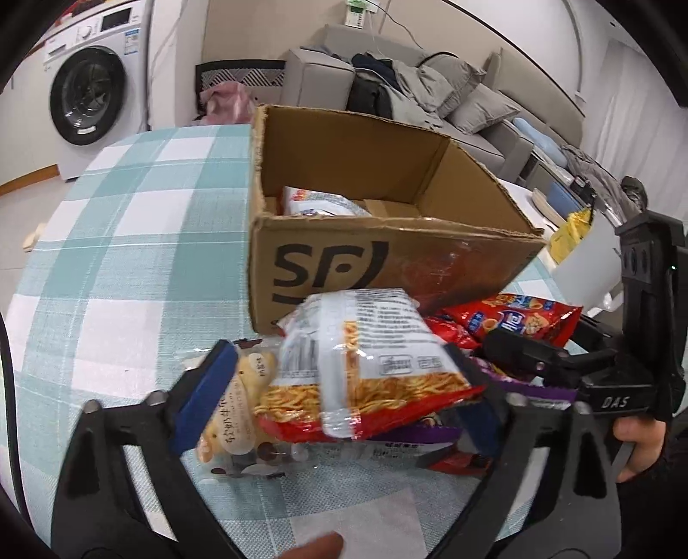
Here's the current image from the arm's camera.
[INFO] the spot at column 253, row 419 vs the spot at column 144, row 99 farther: spot at column 144, row 99
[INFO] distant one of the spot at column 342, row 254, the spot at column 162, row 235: spot at column 162, row 235
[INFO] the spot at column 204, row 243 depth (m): 0.212
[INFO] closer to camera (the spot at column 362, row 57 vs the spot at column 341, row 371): spot at column 341, row 371
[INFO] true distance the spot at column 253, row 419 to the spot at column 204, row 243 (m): 0.156
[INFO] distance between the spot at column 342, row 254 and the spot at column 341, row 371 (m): 0.053
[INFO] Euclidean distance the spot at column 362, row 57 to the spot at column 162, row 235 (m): 1.300
